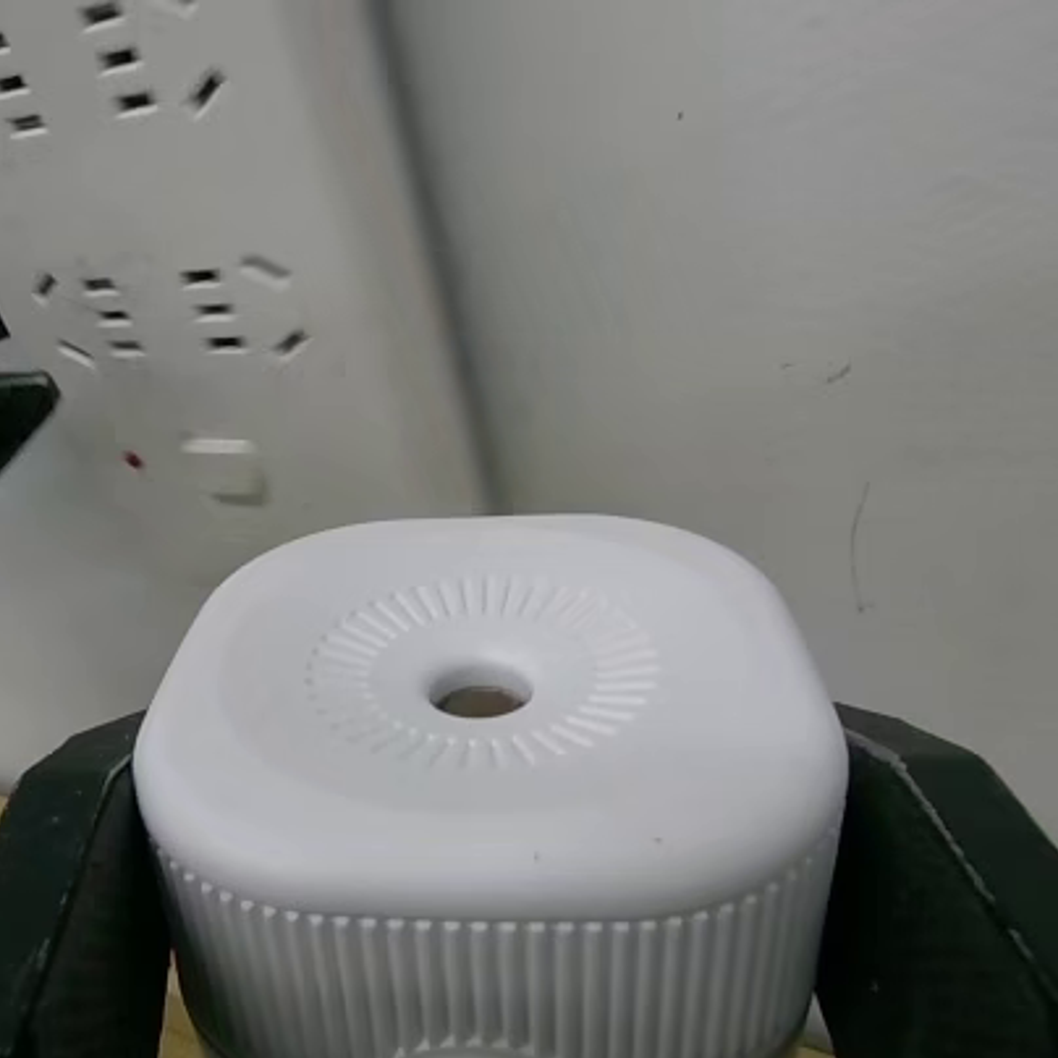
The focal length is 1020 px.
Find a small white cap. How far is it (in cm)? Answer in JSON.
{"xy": [501, 944], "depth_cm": 6.6}
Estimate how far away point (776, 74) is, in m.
0.154
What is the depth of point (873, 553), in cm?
19.9
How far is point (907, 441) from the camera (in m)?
0.182
